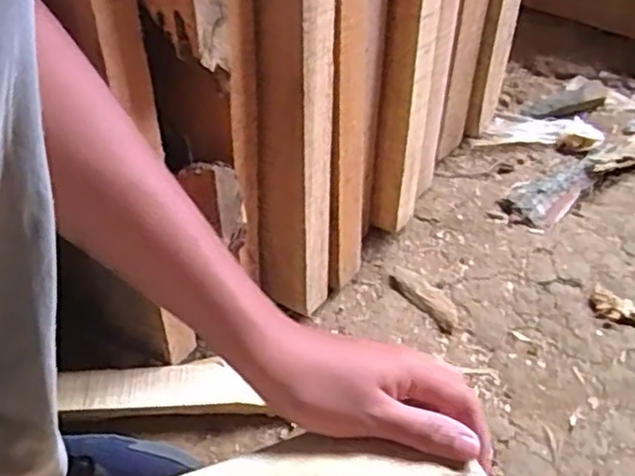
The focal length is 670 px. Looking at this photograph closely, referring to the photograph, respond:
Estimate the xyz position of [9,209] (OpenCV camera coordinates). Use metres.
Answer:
(-0.115, -0.011, 0.248)

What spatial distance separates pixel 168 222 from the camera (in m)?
0.36

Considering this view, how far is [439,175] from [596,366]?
27.0 cm

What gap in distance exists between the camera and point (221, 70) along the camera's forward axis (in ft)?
1.37

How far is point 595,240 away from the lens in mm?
648

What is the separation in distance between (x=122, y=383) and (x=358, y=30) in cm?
32.3

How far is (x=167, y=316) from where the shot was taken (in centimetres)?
51.2

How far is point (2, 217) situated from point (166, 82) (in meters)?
0.21

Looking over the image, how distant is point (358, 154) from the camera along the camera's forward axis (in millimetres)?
556

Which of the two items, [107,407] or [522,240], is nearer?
[107,407]

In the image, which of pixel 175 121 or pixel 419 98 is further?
pixel 419 98

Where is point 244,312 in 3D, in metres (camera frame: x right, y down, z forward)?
(-0.041, 0.041, 0.370)

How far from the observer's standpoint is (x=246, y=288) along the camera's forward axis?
382mm

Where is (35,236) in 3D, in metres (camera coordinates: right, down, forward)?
(-0.108, 0.000, 0.256)

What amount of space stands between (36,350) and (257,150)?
0.25 m

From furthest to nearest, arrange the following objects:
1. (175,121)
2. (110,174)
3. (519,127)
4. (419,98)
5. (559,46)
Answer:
(559,46) → (519,127) → (419,98) → (175,121) → (110,174)

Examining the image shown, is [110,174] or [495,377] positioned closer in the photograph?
[110,174]

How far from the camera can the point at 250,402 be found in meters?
0.52

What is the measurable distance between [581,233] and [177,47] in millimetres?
445

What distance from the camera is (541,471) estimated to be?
1.622 feet

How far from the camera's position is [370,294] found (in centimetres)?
62.4

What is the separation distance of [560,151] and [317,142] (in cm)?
36.9

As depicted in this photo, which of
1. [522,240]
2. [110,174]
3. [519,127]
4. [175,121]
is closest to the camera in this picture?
[110,174]
